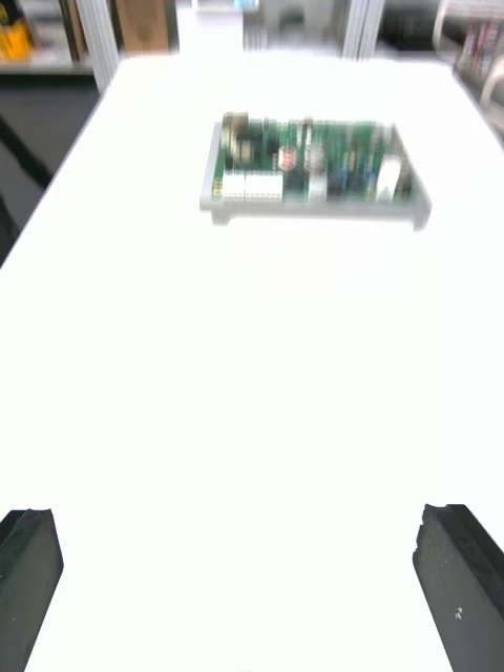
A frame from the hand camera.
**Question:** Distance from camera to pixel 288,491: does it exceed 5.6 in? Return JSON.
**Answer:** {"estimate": true}

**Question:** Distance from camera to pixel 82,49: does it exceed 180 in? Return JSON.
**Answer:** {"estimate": false}

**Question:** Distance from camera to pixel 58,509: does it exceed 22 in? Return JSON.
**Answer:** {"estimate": false}

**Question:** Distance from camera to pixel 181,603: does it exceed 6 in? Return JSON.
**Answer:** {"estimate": true}

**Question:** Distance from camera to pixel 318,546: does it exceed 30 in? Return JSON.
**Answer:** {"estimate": false}

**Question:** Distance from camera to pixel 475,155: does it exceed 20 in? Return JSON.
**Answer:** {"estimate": true}

